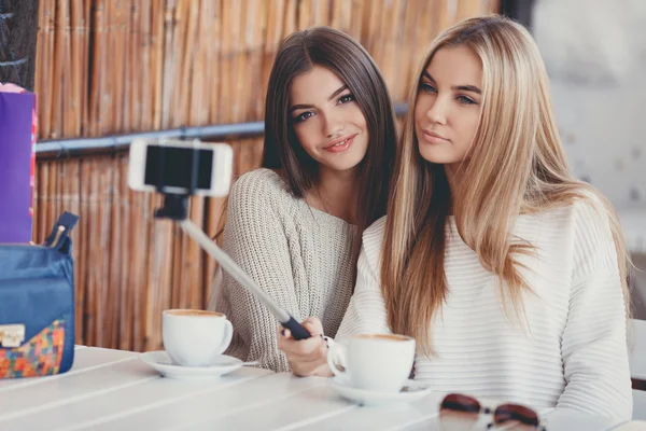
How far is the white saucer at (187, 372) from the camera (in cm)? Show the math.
Edge pixels: (141, 357), (247, 364)
Physical size ≈ 15.4 cm
Apparent size = sqrt((247 - 141)^2 + (364 - 357)^2) = 106 px
Focal length ≈ 1290 px
Distance = focal length * physical size / apparent size = 1290 * 15.4 / 106 = 187.4 cm
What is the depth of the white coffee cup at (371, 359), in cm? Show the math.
Edge pixels: (328, 363), (413, 363)
Physical size ≈ 11.7 cm
Apparent size = 413 - 328 = 85 px
Distance = focal length * physical size / apparent size = 1290 * 11.7 / 85 = 177.6 cm
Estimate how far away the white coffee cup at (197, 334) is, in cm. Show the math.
Edge pixels: (162, 337), (232, 337)
Physical size ≈ 10.2 cm
Apparent size = 232 - 162 = 70 px
Distance = focal length * physical size / apparent size = 1290 * 10.2 / 70 = 188.0 cm
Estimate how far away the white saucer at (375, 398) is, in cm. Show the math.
Edge pixels: (331, 385), (431, 391)
Physical size ≈ 13.7 cm
Apparent size = sqrt((431 - 331)^2 + (391 - 385)^2) = 100 px
Distance = focal length * physical size / apparent size = 1290 * 13.7 / 100 = 176.7 cm
